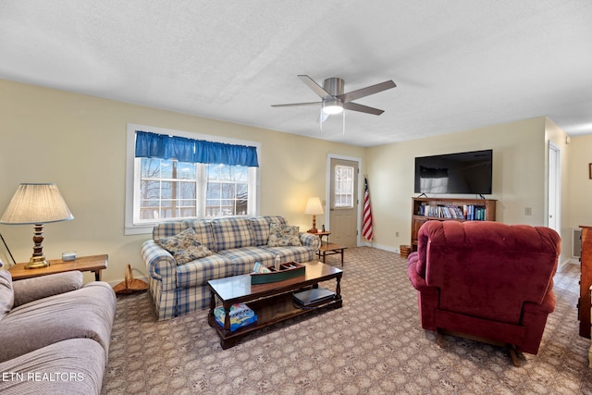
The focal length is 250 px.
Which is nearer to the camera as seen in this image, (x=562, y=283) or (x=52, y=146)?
(x=52, y=146)

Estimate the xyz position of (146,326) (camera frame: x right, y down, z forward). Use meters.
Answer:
(-1.41, 1.22, 2.41)

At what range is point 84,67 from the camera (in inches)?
95.9

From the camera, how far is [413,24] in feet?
5.78

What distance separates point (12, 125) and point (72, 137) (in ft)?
1.62

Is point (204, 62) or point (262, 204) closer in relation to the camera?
point (204, 62)

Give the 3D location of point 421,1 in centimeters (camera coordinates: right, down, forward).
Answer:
(77, -120, 156)

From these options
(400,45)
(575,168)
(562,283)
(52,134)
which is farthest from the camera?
(575,168)

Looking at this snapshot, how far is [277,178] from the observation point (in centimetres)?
479

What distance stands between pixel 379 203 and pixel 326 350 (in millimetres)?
4416

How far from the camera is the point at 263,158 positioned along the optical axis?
4.61 m

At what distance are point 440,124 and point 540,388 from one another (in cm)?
361

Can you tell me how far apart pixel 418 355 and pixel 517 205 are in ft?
11.0

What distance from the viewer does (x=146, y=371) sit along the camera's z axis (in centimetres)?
182

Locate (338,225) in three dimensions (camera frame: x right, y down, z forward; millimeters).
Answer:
(953, 628, 5773)

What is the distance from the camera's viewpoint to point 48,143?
2.93 meters

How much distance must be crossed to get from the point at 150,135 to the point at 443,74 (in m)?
3.60

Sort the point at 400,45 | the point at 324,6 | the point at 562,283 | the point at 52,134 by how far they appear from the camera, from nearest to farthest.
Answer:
the point at 324,6 → the point at 400,45 → the point at 52,134 → the point at 562,283

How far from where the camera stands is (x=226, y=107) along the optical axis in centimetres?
352

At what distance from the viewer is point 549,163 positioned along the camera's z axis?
4.09m

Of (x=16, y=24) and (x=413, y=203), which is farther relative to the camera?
(x=413, y=203)

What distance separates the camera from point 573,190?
4.81 meters

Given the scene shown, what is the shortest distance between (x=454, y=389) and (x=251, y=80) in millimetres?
3080
